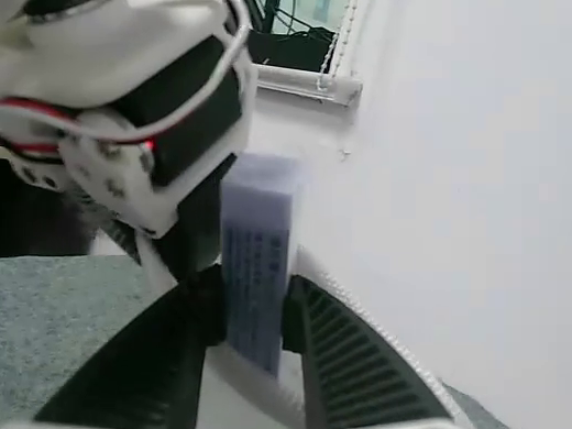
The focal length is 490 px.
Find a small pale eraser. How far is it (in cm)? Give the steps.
Location: (261, 188)
Opposite edges: (222, 260), (288, 267)
Size in the image = sqrt((288 - 222)**2 + (267 - 260)**2) = 66 px
Actual size ~ 1.6 cm
Depth = focal length * actual size / size in the image = 490 * 1.6 / 66 = 11.9 cm
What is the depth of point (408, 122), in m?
0.58
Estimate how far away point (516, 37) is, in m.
0.50
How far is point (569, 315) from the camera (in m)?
0.43
